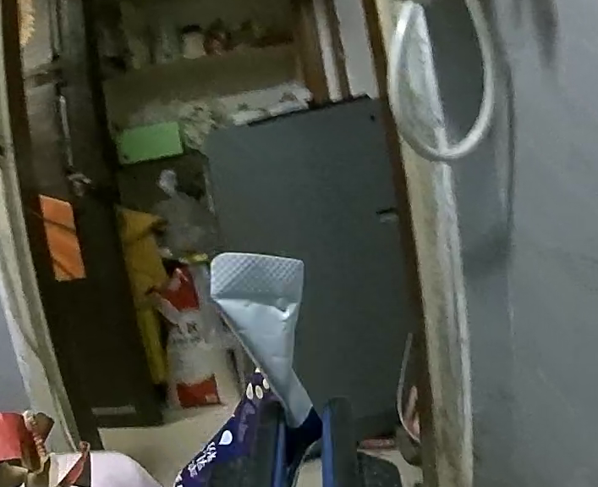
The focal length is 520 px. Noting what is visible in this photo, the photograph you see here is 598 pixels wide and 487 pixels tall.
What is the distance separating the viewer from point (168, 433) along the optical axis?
5.060 ft

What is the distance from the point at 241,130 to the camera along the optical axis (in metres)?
1.12

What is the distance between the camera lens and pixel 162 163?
180.7 cm

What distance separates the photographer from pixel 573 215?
0.62 meters

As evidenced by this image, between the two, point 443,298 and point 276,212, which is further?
point 276,212

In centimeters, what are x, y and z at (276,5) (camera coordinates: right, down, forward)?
(-9.3, -97.8, 197.3)

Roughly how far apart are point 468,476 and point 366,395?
1.303ft

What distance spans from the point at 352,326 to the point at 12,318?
2.480 feet

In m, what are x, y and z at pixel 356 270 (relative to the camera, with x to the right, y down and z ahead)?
(0.133, 0.062, 1.202)

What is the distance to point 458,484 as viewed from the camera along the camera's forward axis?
2.920 ft

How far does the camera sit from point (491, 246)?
2.708 ft

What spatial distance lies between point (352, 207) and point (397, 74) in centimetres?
54.4

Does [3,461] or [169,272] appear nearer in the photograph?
[3,461]

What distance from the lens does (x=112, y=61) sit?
189.7 centimetres

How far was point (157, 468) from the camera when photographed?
52.50 inches

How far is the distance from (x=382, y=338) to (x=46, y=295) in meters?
0.77

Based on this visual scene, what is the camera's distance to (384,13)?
0.81 meters

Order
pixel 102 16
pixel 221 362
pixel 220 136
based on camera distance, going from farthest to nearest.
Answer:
pixel 102 16
pixel 221 362
pixel 220 136

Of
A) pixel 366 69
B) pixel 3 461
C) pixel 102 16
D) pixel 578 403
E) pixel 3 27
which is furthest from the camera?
pixel 102 16

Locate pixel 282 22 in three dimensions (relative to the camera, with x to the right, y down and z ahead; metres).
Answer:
(-0.068, -0.902, 1.982)

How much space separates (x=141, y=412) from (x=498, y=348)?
121.1 centimetres

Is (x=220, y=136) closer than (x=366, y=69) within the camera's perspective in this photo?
Yes

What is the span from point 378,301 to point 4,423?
1.11 metres
